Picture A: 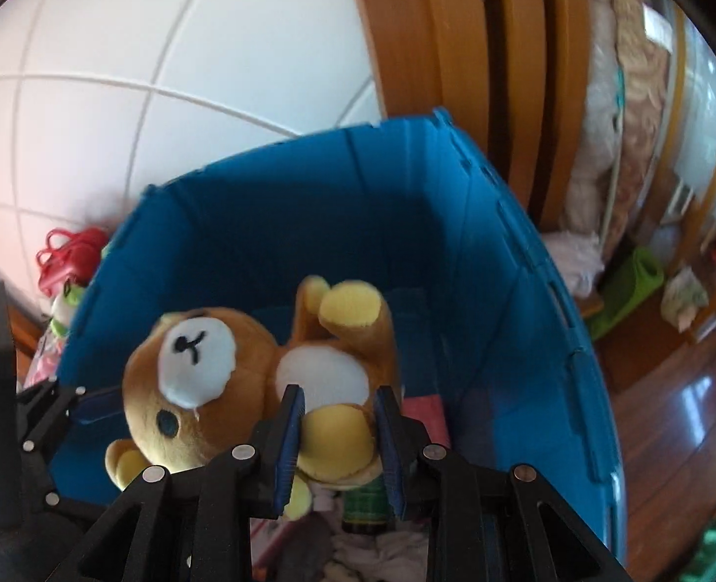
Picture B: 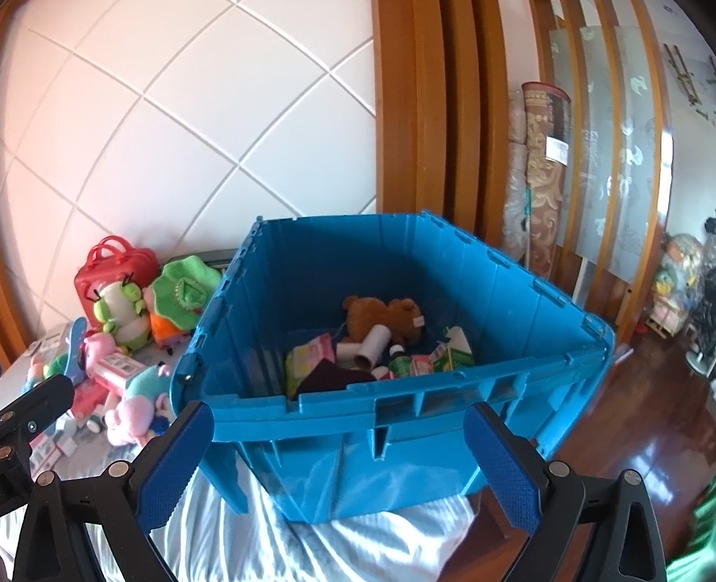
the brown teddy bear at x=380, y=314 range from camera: 26.7 inches
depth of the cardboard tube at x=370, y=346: 23.3 inches
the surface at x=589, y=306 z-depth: 43.4 inches
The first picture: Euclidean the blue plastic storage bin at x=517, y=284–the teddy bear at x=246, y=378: 6.6 inches
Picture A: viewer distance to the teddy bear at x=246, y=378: 5.2 inches
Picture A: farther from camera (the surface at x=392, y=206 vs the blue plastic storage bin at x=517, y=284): The surface at x=392, y=206
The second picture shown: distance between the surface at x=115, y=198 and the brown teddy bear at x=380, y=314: 35.1 inches
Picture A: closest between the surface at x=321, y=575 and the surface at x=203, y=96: The surface at x=321, y=575
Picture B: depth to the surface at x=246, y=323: 13.7 inches
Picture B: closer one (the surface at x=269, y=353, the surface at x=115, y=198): The surface at x=269, y=353
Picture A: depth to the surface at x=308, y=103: 21.7 inches
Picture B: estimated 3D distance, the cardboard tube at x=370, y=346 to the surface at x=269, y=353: 8.3 inches
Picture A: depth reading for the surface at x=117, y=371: 9.0 inches
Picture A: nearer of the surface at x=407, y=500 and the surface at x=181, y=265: The surface at x=407, y=500
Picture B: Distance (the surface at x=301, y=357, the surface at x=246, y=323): 10.5 inches
